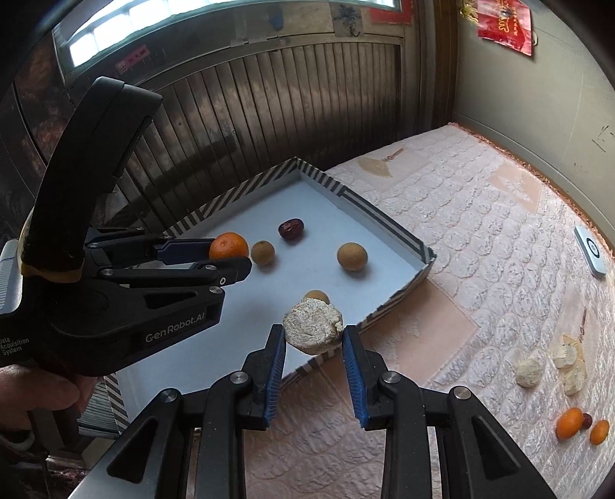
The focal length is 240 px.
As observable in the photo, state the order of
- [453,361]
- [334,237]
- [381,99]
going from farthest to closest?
[381,99] > [334,237] > [453,361]

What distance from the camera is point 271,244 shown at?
23.8cm

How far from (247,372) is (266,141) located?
0.39m

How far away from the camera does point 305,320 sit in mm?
121

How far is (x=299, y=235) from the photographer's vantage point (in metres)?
0.26

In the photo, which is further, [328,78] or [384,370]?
[328,78]

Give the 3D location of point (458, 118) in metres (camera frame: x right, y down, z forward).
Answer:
(0.465, -0.479, 0.511)

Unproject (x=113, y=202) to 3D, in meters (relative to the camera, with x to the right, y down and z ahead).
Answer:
(-0.287, -0.103, 0.249)

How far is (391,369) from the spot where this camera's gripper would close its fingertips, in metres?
0.09

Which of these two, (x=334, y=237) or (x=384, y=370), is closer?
(x=384, y=370)

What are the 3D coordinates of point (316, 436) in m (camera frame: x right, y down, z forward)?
(0.005, 0.126, 0.151)

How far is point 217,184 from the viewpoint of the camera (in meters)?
0.36

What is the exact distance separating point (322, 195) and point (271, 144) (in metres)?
0.17

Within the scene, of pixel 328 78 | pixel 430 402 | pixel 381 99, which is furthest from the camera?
pixel 381 99

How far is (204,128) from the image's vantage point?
281 millimetres

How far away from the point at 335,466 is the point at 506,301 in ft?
0.73

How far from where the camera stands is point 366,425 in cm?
6.4

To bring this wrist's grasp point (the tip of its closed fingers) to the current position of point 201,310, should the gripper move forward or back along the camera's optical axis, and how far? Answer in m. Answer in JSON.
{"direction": "back", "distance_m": 0.028}

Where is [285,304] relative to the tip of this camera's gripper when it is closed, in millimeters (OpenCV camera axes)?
(-23, -7, 87)

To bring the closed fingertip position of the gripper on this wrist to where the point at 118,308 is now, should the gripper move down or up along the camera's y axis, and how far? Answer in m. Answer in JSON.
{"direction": "up", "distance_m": 0.023}

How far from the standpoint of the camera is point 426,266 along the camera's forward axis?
0.585ft

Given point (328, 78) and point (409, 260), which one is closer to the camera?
point (409, 260)

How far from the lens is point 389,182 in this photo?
0.30 meters

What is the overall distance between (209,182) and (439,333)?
1.258ft

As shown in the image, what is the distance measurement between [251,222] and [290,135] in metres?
0.21

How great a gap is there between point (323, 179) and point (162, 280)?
224 millimetres

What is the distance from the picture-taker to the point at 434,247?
0.755ft
